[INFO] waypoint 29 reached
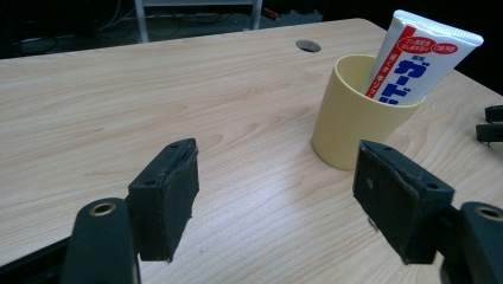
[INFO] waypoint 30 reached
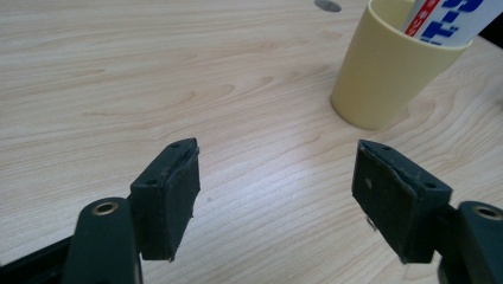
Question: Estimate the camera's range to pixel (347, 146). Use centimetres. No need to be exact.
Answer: Depth: 25 centimetres.

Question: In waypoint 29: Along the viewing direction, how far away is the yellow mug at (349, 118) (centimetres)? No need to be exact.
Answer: Around 24 centimetres.

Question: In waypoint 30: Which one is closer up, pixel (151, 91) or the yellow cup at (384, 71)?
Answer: Should be the yellow cup at (384, 71).

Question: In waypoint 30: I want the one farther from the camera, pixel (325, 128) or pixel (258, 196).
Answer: I think pixel (325, 128).

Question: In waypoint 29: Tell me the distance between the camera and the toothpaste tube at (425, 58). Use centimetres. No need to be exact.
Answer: Looks like 20 centimetres.

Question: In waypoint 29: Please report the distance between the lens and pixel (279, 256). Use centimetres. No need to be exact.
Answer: 22 centimetres.

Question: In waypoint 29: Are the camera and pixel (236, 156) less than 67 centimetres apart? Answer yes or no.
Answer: Yes.

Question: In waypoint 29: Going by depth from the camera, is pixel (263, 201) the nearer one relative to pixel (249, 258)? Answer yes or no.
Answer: No.

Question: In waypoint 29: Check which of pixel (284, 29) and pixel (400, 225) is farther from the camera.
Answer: pixel (284, 29)

